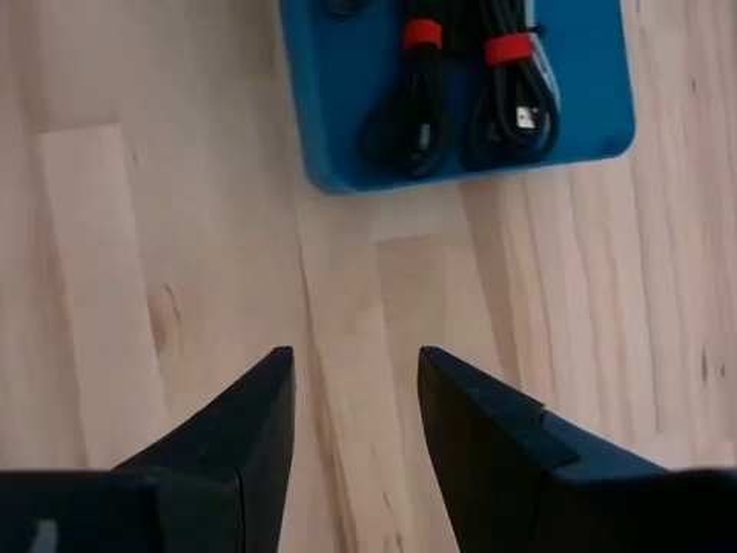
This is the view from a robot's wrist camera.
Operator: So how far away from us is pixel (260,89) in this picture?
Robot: The picture puts pixel (260,89) at a depth of 286 millimetres.
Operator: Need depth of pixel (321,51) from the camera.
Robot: The distance between the lens and pixel (321,51) is 298 millimetres.
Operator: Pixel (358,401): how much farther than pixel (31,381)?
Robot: From the camera, pixel (358,401) is more distant than pixel (31,381) by 65 millimetres.
